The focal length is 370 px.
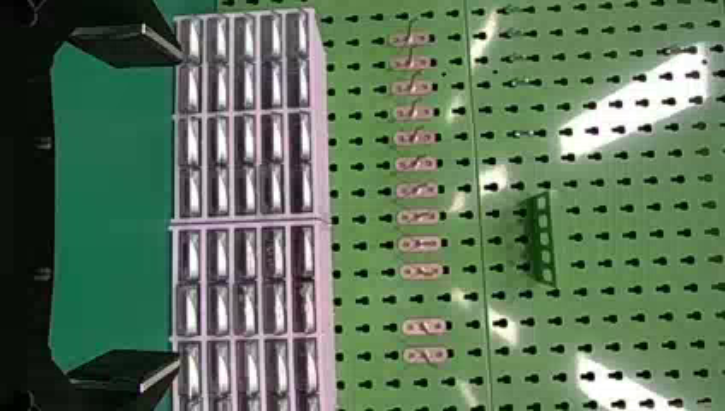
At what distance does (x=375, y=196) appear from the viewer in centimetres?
69.5

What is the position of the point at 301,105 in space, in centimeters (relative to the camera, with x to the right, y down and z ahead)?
(-9.4, -15.5, 55.4)

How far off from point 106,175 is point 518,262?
64.5cm

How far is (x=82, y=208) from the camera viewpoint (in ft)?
1.249

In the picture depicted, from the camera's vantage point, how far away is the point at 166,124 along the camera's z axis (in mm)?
545

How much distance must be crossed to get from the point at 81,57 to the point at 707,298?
100.4 cm

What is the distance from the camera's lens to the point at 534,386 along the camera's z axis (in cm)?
65.1

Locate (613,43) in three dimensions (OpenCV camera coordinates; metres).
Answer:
(0.480, -0.319, 0.705)

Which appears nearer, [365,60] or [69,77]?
[69,77]

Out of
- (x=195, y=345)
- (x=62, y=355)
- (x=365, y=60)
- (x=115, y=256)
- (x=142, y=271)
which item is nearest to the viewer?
(x=62, y=355)

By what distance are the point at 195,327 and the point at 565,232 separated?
2.107ft

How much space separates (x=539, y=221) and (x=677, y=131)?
0.330 m

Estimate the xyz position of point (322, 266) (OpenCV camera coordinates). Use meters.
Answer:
(-0.066, 0.090, 0.580)

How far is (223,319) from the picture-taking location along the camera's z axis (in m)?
0.527

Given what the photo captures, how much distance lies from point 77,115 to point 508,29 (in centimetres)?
71.5

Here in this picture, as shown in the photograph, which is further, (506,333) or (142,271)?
(506,333)

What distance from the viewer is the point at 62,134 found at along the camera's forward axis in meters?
0.358

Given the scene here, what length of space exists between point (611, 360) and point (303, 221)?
1.953 feet

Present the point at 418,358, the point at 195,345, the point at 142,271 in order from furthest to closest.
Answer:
the point at 418,358, the point at 195,345, the point at 142,271

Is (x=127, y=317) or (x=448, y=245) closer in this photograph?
(x=127, y=317)

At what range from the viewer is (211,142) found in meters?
0.560

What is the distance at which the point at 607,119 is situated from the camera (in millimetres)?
693

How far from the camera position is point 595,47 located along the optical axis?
706mm
